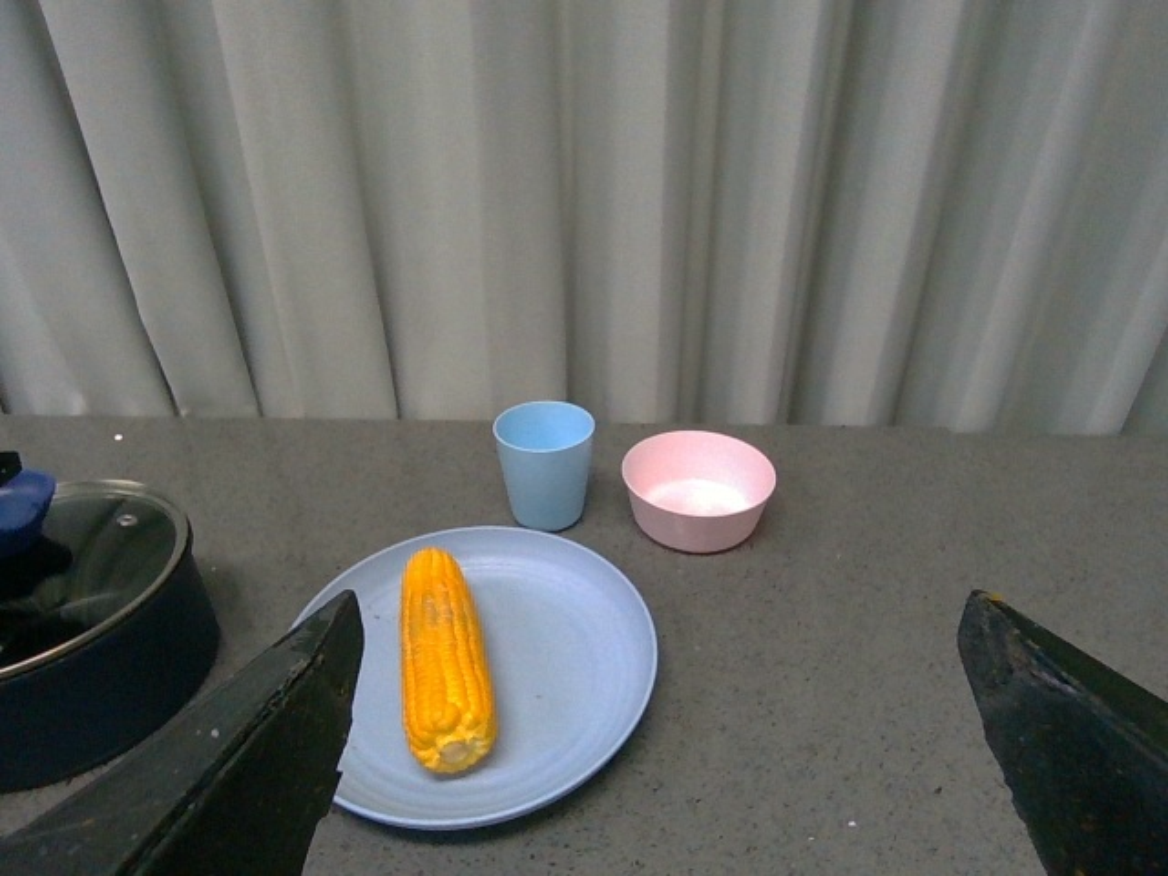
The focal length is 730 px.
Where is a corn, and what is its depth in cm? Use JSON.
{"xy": [448, 701], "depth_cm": 37.1}
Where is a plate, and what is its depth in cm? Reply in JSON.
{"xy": [570, 634], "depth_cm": 47.3}
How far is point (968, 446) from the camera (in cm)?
69.1
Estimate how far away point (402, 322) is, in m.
0.697
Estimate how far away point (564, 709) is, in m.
0.421
